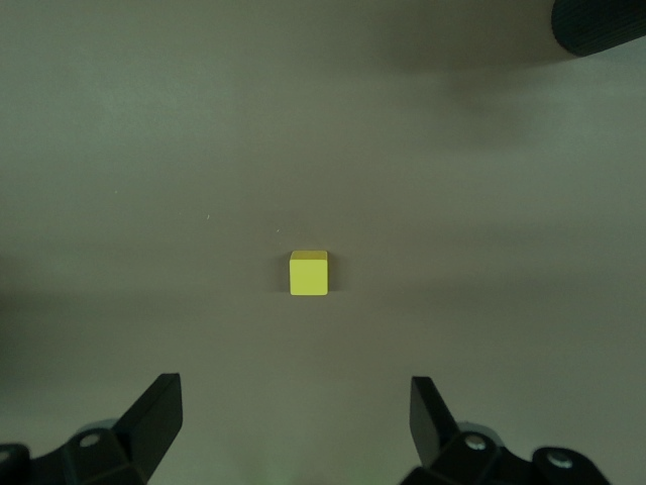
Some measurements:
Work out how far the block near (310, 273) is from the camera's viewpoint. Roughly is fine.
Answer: 507 millimetres
